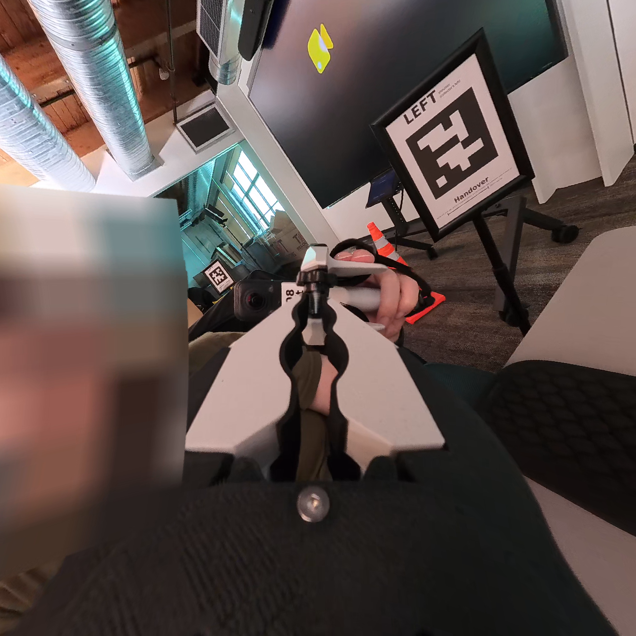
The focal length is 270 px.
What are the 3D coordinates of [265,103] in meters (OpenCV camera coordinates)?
(-0.370, -1.513, 1.879)

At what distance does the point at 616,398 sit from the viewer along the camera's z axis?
0.232 m

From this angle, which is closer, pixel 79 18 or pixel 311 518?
pixel 311 518

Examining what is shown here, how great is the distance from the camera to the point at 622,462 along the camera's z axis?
0.662 ft

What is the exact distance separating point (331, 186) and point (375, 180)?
1.588 ft

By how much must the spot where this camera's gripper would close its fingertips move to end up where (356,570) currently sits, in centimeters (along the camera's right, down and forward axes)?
(0.8, 5.3, -11.1)

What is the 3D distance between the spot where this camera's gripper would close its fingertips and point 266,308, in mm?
143

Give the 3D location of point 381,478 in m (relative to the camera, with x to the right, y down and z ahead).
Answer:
(0.014, 0.034, 0.057)

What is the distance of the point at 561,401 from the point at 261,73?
7.497 feet

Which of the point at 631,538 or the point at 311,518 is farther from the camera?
the point at 631,538

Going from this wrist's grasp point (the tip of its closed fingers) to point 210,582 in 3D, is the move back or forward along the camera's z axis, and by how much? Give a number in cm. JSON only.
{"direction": "back", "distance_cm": 11.2}

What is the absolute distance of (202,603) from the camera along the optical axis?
0.039 m

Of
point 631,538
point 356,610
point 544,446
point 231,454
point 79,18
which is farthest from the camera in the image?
point 79,18

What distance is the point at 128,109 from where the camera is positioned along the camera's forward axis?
2605mm

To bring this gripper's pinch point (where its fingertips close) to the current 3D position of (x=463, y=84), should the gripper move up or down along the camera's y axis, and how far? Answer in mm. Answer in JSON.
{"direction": "up", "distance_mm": 456}

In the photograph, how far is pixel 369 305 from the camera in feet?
0.785

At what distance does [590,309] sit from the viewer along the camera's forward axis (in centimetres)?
32.8

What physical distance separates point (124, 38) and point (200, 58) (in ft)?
5.013

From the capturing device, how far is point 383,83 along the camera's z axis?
121.2 centimetres

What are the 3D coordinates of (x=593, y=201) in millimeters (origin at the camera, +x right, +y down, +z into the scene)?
(1712, -724, 1658)

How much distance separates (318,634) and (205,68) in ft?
18.400

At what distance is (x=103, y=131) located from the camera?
2778mm

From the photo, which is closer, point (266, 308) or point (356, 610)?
point (356, 610)

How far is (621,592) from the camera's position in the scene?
17.0cm

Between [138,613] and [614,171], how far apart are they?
268.5cm

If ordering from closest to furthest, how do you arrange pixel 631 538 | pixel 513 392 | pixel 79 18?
pixel 631 538
pixel 513 392
pixel 79 18

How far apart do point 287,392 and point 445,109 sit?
2.345 feet
